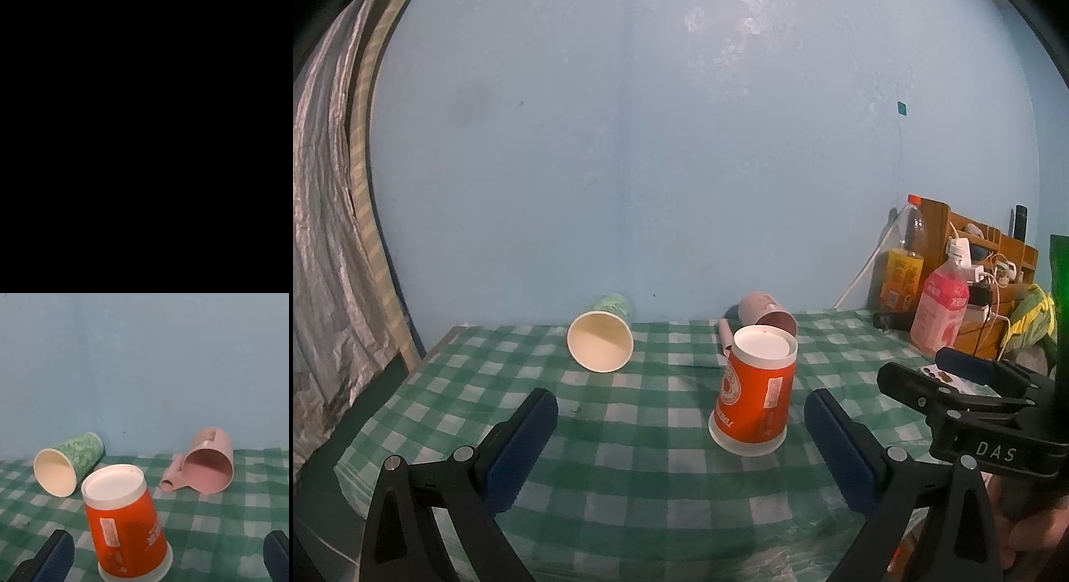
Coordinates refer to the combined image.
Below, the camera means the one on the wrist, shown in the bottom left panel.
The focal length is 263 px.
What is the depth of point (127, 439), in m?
0.516
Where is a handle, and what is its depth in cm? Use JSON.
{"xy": [173, 476], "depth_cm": 38.8}
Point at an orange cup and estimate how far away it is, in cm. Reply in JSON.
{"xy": [129, 529], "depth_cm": 22.4}
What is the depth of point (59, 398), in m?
0.490
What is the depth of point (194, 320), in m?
0.388
